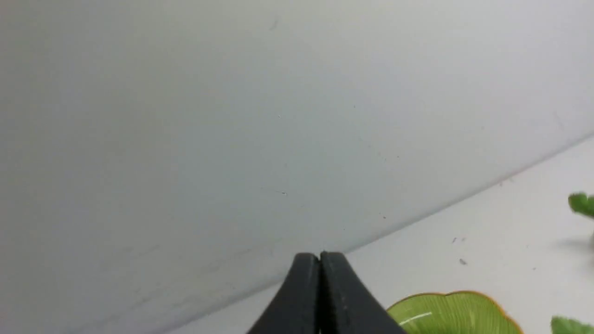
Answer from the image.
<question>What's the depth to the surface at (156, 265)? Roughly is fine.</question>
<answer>About 27 inches.</answer>
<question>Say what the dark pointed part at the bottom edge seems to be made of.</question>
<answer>It seems to be made of dark plastic or rubber.</answer>
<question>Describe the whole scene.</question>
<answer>A plain, pale grey wall fills most of the view, meeting a white surface along a slanted line. Green objects sit toward the lower right, including one with a wavy, leaf-like rim that is cut off by the bottom edge. A dark, pointed gripper part pokes up from the bottom, partly in front of it.</answer>
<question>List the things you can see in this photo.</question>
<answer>Pale wall, white surface, green leaf-like dish, green pieces, dark gripper tip</answer>
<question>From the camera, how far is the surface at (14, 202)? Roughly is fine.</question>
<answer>About 23 inches.</answer>
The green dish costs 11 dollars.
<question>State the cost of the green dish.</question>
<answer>11 dollars</answer>
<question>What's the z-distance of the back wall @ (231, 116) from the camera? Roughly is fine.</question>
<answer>About 24 inches.</answer>
